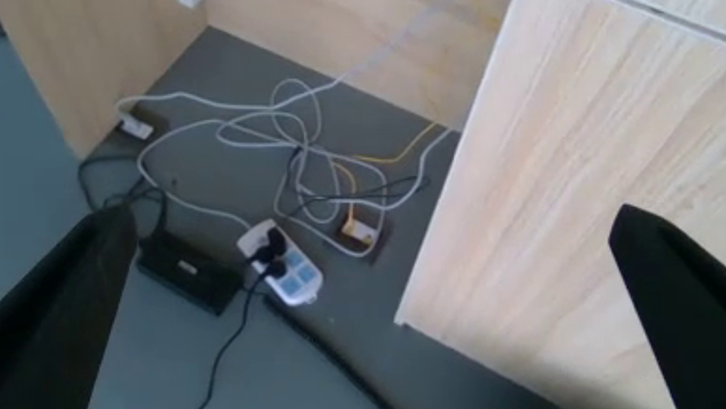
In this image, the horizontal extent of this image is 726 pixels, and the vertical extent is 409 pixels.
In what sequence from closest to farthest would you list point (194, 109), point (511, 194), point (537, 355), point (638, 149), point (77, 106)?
1. point (638, 149)
2. point (511, 194)
3. point (537, 355)
4. point (77, 106)
5. point (194, 109)

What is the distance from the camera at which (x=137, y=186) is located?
3.804 ft

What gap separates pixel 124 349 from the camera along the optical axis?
1.02m

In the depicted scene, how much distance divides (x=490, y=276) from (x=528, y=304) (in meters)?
0.06

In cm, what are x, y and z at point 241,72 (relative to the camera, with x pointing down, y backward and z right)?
(-27.0, -130.2, -25.2)

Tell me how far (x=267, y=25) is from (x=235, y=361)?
0.67m

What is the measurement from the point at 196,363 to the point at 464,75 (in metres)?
0.69

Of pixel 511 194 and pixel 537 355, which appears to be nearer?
pixel 511 194

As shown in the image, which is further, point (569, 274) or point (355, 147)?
point (355, 147)

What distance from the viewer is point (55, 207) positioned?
1.13 metres

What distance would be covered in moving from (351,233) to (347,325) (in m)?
0.17

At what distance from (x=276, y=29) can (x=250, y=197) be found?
360mm

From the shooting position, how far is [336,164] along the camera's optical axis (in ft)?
3.98

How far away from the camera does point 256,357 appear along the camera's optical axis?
1.03 metres

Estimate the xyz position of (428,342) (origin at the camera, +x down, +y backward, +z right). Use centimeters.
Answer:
(23.7, -107.2, 11.1)

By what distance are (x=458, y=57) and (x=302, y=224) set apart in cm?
40.4

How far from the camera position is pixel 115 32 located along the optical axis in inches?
44.28

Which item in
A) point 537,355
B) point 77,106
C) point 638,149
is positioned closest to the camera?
point 638,149

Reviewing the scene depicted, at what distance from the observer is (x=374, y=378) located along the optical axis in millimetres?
1036

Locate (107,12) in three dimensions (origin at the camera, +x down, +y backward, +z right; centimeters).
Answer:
(-33.0, -108.8, -44.1)

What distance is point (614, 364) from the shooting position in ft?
2.76

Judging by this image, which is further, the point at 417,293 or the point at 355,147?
the point at 355,147

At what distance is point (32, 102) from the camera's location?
123.7 cm
